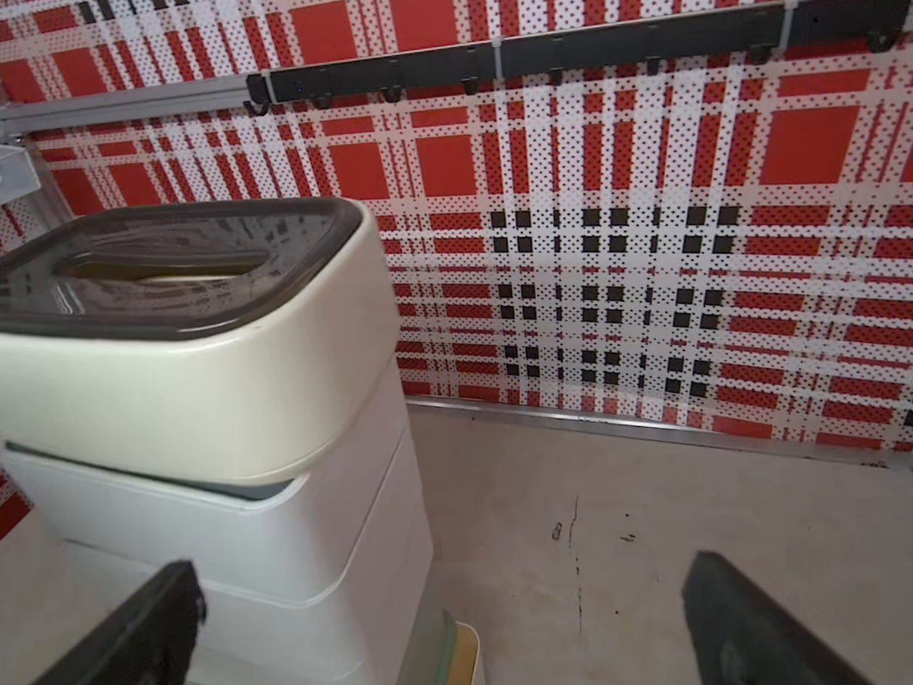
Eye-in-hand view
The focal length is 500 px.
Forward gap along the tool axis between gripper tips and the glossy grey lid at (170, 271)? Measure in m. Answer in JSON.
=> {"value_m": 0.132}
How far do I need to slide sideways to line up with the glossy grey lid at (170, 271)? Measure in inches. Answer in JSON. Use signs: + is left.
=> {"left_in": 4.4}
